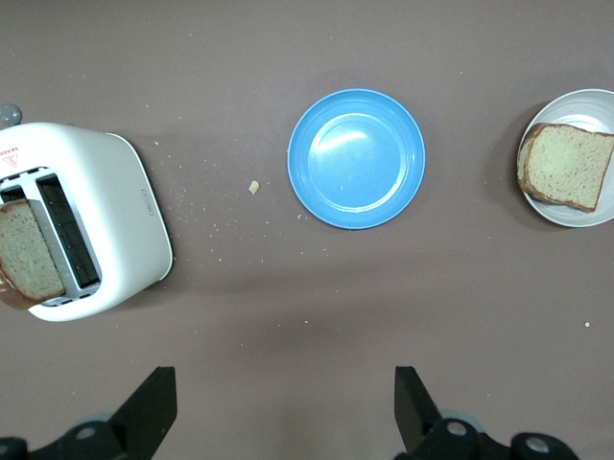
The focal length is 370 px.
Determine the left-right offset of the blue plate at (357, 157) from the fingertips.
A: 8cm left
B: 8cm right
Answer: B
Quick one: fingertip distance to the toaster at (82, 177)?
A: 18cm
B: 36cm
Answer: B
how far is the blue plate in front of gripper along the direction its pointing
A: 389cm
B: 182cm
C: 40cm
D: 85cm
Answer: C
For alignment with the blue plate, how much vertical motion in the tool frame does the gripper need?
A: 14cm up
B: 14cm down
Answer: A
